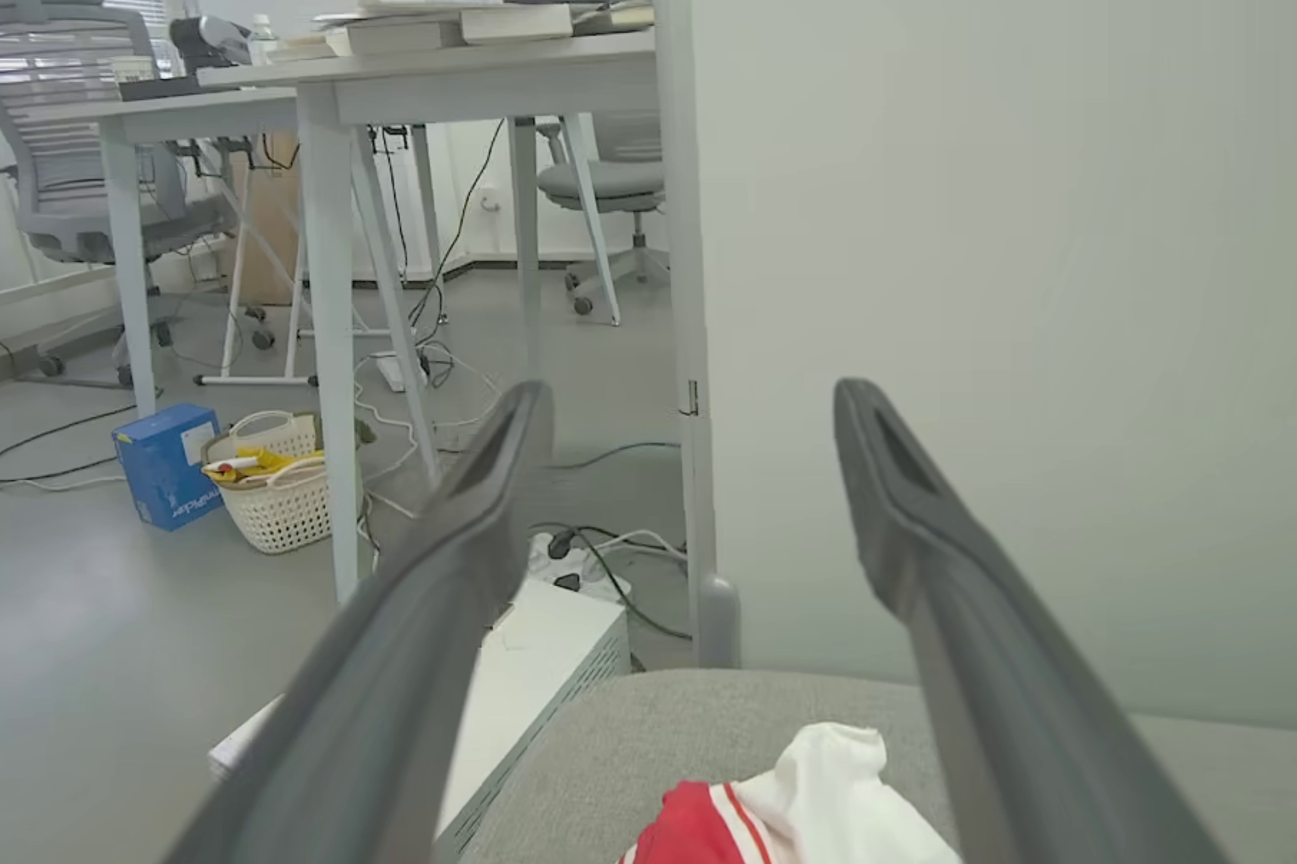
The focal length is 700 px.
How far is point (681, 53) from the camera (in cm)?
52.8
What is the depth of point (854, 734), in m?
0.327
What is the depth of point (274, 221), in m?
2.318
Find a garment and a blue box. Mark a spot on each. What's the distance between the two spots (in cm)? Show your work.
Garment: at (796, 833), depth ≈ 27.9 cm
Blue box: at (165, 439), depth ≈ 127.6 cm
Difference in the image plane ≈ 97.9 cm
Depth difference = 127.6 - 27.9 = 99.7 cm
Straight-line distance = √(difference in the image plane² + depth difference²) = √(97.9² + 99.7²) = 139.7 cm
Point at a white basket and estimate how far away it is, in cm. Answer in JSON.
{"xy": [280, 503], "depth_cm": 117.6}
